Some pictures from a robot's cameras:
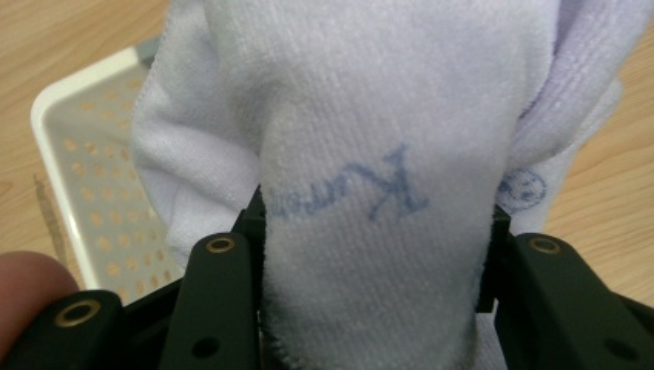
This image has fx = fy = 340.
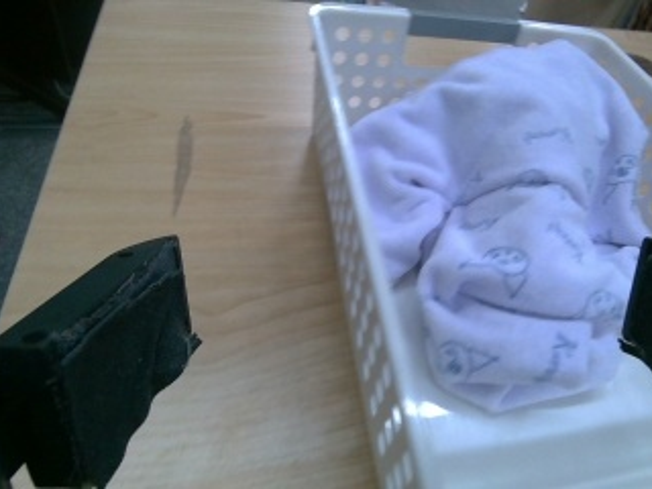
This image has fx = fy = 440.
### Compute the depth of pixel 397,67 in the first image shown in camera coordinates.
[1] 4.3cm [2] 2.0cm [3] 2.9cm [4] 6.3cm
[4] 6.3cm

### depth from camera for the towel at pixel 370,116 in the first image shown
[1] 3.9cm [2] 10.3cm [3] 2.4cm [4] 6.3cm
[4] 6.3cm

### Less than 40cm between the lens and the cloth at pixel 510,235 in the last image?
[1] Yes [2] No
[1] Yes

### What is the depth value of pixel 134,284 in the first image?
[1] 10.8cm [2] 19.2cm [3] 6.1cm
[2] 19.2cm

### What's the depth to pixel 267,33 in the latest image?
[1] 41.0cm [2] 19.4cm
[1] 41.0cm

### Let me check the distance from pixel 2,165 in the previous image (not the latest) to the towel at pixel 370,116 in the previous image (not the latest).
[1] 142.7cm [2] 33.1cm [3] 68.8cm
[2] 33.1cm

